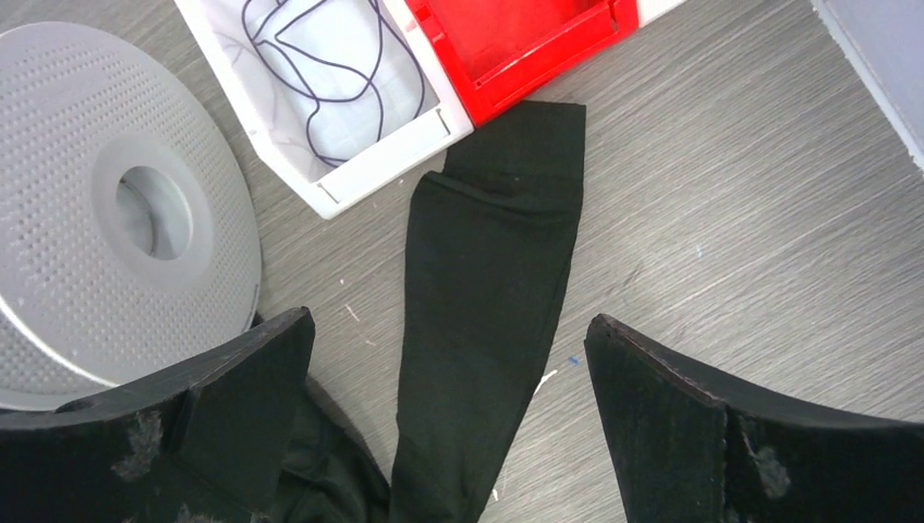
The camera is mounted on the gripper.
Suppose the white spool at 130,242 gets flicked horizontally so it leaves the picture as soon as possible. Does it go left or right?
Left.
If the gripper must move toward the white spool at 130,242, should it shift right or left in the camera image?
Left.
